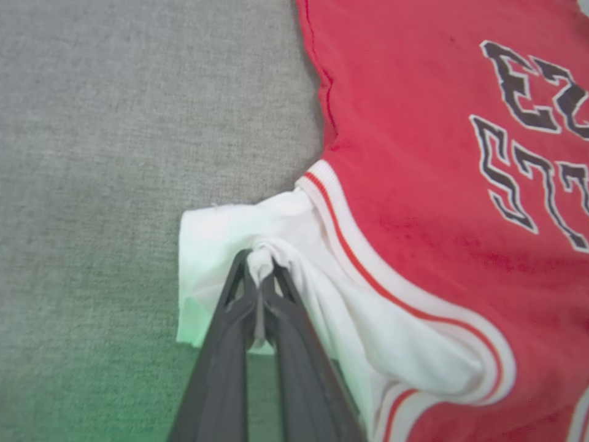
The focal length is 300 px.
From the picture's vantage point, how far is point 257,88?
0.476ft

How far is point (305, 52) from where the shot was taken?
0.542 ft

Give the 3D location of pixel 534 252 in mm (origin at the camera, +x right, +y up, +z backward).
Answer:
(113, -15, -153)

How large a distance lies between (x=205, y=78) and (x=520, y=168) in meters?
0.174

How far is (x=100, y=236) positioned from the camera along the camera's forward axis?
0.102 m

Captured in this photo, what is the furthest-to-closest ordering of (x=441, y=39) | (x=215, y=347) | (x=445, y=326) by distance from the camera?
(x=441, y=39) > (x=445, y=326) > (x=215, y=347)

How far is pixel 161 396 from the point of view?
0.096 m

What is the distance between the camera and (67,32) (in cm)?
12.8

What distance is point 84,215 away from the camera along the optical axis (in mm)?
102

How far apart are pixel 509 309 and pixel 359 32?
16.3cm

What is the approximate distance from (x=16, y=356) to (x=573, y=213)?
0.262m

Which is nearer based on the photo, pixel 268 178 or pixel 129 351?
pixel 129 351

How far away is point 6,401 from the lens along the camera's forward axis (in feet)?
0.266

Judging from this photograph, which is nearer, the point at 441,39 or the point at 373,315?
the point at 373,315

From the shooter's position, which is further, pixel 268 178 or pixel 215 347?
pixel 268 178

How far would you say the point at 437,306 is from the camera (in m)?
0.128

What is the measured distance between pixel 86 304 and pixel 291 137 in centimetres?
10.6

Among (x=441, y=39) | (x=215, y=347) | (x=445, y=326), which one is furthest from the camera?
(x=441, y=39)

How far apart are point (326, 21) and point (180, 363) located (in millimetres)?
187

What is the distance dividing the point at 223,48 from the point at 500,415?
20.5 centimetres

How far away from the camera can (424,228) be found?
14.0 centimetres

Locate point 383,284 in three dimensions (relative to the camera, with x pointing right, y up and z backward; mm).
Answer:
(35, -25, -125)

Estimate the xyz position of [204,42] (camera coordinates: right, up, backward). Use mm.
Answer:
(-46, 93, -148)
